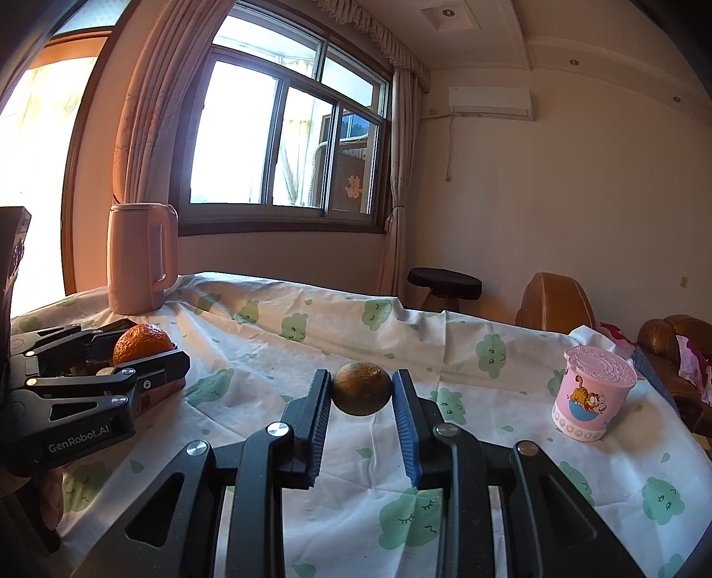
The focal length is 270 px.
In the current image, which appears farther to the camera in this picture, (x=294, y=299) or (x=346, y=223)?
(x=346, y=223)

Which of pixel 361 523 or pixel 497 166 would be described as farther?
pixel 497 166

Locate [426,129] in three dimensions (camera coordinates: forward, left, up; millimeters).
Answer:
(2219, -664, 1745)

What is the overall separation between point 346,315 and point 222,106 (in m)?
1.441

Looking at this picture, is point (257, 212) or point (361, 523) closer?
point (361, 523)

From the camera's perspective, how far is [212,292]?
1.513 feet

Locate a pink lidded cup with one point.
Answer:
(592, 394)

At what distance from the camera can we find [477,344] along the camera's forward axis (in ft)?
1.123

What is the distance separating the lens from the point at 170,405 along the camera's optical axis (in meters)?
0.216

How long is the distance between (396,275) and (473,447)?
2378mm

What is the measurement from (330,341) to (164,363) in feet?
0.872

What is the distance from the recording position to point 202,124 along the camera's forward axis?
3.229ft

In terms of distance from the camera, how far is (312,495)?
159 mm

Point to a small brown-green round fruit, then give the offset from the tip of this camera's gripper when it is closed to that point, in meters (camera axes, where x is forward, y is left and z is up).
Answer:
[362, 388], offset (-0.019, 0.000, 0.003)

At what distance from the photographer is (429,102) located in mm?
2099

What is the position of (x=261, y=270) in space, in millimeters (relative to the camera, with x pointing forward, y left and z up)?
(1489, 556, 206)

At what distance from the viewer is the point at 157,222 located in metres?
0.390

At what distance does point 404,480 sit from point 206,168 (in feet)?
4.920

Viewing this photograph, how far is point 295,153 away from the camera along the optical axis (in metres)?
1.553
